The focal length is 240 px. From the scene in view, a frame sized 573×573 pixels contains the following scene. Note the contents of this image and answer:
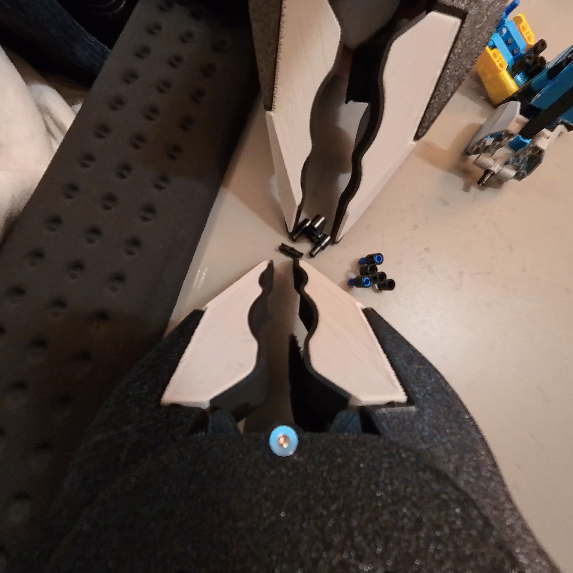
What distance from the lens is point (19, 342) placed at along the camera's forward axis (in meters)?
0.124

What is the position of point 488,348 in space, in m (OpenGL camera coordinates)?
(0.123, -0.038, -0.148)

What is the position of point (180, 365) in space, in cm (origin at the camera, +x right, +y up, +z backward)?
(-3.2, -2.4, -7.3)

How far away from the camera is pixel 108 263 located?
134 mm

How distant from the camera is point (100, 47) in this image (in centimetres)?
19.4

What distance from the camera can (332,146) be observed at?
0.573 feet

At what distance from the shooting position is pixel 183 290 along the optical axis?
6.00 inches

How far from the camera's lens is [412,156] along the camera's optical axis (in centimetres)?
17.4

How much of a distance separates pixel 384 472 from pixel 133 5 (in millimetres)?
315

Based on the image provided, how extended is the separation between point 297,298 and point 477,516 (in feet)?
0.389

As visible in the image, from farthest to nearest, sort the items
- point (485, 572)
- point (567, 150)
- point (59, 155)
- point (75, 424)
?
point (567, 150), point (59, 155), point (75, 424), point (485, 572)

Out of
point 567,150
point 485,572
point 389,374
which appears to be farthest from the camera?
point 567,150

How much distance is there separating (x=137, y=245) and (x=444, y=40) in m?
0.169

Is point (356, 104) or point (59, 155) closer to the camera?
point (59, 155)

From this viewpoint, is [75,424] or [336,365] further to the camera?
[75,424]

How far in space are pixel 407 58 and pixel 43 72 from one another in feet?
1.022

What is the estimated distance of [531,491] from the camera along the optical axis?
132 mm

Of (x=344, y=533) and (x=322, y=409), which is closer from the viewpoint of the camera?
(x=344, y=533)

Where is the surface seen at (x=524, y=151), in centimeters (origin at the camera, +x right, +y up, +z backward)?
(14.5, 8.3, -14.8)

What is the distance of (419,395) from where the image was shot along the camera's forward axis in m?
0.064

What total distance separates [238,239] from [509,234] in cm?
18.2

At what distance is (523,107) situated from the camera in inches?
6.85

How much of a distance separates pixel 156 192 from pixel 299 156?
8.7 centimetres
